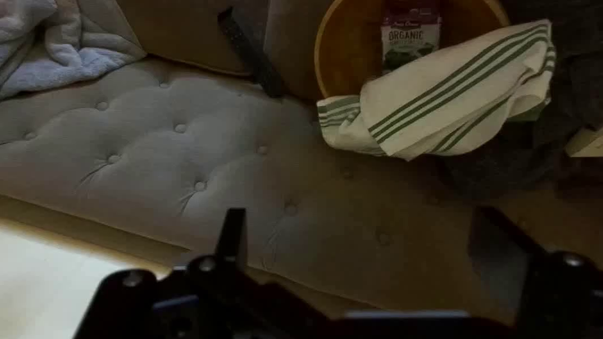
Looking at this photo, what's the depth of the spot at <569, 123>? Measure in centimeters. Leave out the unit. 54.5
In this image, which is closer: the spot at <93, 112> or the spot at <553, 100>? spot at <553, 100>
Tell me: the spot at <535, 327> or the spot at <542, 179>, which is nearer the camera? spot at <535, 327>
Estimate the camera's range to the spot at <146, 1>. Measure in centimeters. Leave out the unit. 76.8
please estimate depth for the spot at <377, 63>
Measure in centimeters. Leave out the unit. 72.3
